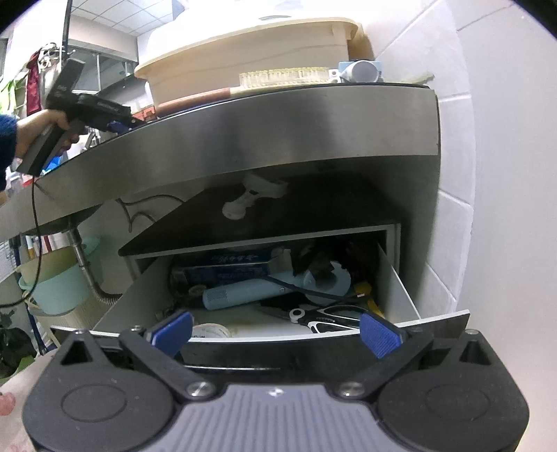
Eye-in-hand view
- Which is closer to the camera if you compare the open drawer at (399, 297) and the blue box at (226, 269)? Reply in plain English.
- Going with the open drawer.
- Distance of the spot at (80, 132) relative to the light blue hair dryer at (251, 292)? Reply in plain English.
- It comes to 39.7 cm.
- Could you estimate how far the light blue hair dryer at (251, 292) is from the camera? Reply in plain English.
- The camera is 43.7 cm from the light blue hair dryer at (251, 292).
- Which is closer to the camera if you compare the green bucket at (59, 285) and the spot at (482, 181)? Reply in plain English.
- The spot at (482, 181), by the look of it.
